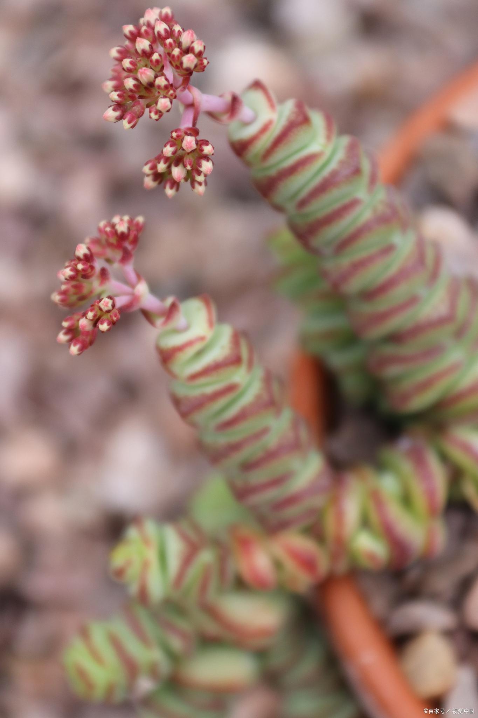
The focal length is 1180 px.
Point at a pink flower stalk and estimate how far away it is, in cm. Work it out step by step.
Location: (103, 283)
Edges: (74, 355), (130, 217)
Apparent span = √((130 − 74)² + (355 − 217)²) = 149 px
Physical span ≈ 2.7 cm
Depth = focal length × physical span ÷ apparent span = 1180 × 2.7 ÷ 149 = 21.4 cm
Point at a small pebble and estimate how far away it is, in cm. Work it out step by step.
Location: (429, 664)
Edges: (423, 632), (436, 697)
Apparent span = √((436 − 423)² + (697 − 632)²) = 66 px
Physical span ≈ 1.4 cm
Depth = focal length × physical span ÷ apparent span = 1180 × 1.4 ÷ 66 = 25.0 cm
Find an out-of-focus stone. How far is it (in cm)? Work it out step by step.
Location: (421, 618)
Edges: (387, 620), (456, 615)
Apparent span = √((456 − 387)² + (620 − 615)²) = 69 px
Physical span ≈ 1.6 cm
Depth = focal length × physical span ÷ apparent span = 1180 × 1.6 ÷ 69 = 27.4 cm
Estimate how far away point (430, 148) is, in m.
0.306
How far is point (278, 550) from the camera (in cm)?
25.8
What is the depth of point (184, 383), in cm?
22.8
